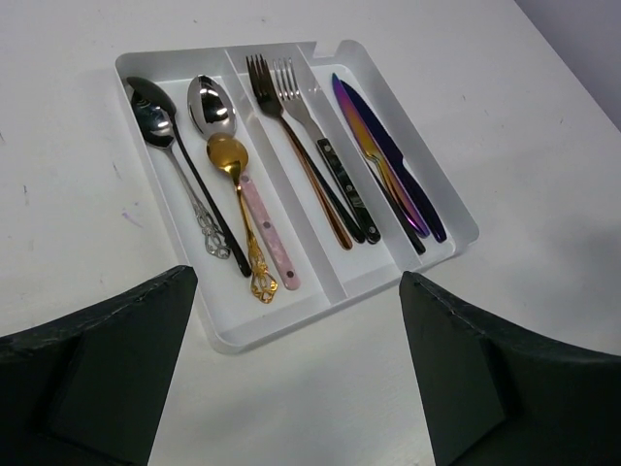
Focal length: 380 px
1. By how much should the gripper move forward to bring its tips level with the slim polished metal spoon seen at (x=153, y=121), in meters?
0.192 meters
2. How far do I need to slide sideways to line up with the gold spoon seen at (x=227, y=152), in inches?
2.7 inches left
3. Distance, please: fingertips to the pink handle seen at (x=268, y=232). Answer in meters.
0.171 meters
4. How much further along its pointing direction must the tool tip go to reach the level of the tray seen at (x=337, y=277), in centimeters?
9.3 centimeters
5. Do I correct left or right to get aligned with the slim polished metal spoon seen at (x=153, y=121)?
Left
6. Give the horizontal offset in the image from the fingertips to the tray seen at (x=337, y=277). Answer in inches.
1.1 inches right
